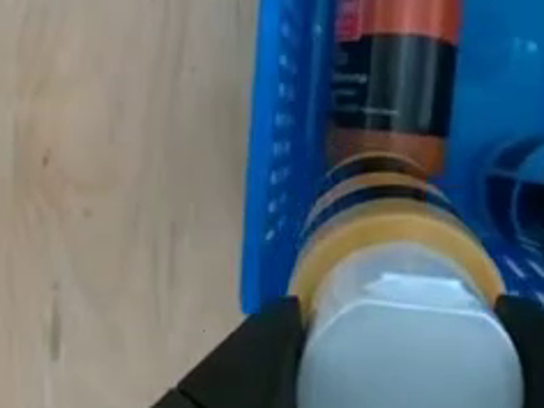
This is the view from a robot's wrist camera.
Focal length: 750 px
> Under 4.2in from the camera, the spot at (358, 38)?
No
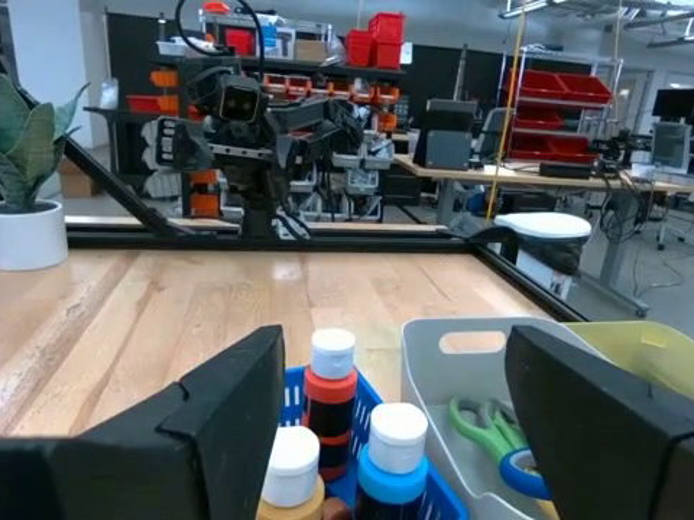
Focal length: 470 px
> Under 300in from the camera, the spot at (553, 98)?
Yes
